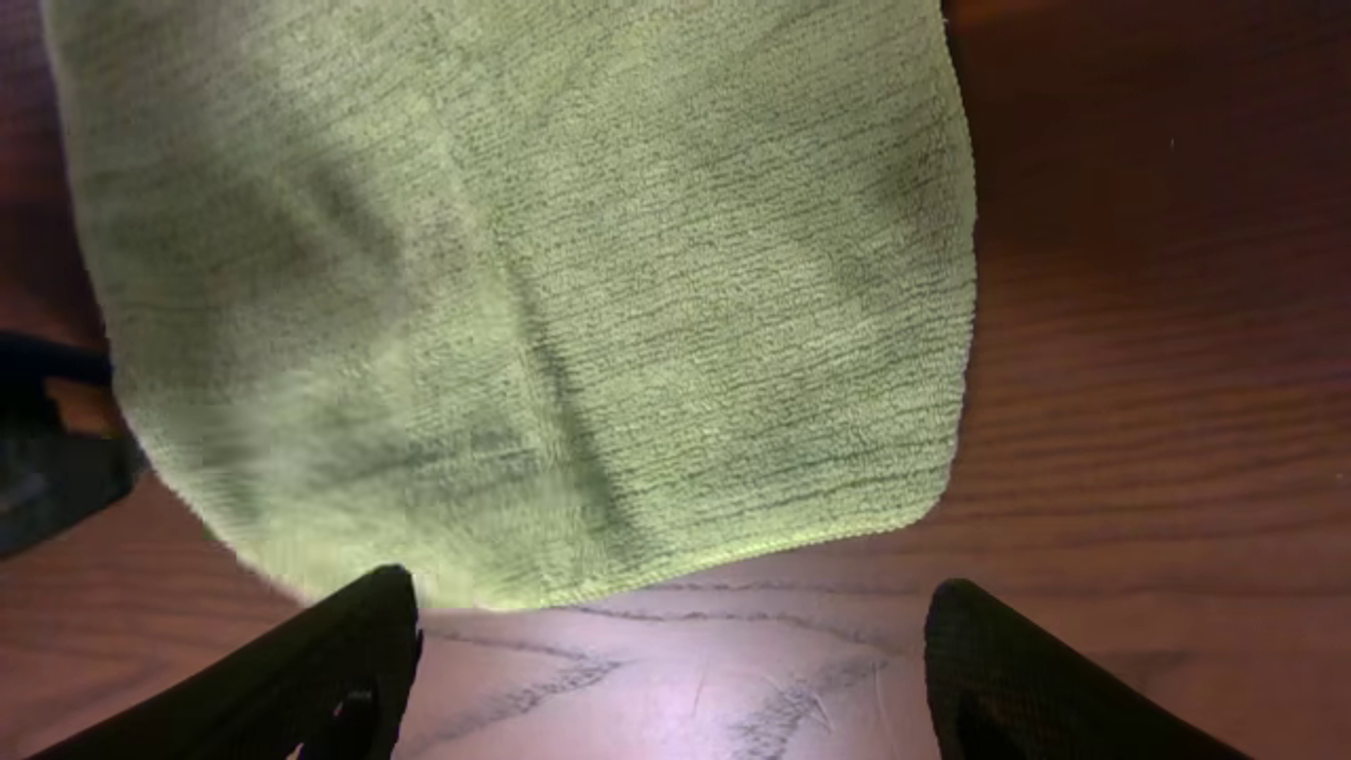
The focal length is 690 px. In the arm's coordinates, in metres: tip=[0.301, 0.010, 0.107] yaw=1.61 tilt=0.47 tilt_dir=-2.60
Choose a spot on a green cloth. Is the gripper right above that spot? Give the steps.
Green cloth: at (533, 264)
Where the gripper would land: (755, 492)
Gap right in the image ≈ -0.074 m
Gap up in the image ≈ 0.068 m
Image right, in the arm's axes = (cos(yaw), sin(yaw)) = (cos(1.61), sin(1.61)) = (-0.039, 0.999)
Image up, in the arm's axes = (-sin(yaw), cos(yaw)) = (-0.999, -0.039)
Move = gap right × image right + gap up × image up = -0.074 × (-0.039, 0.999) + 0.068 × (-0.999, -0.039) = (-0.065, -0.077) m
Target = tip + move = (0.301, 0.010) + (-0.065, -0.077) = (0.236, -0.067) m
Length of the move = √((-0.065)² + (-0.077)²) = 0.101 m
Lined up (within 0.02 m)? 0.101 ≥ 0.02, so no
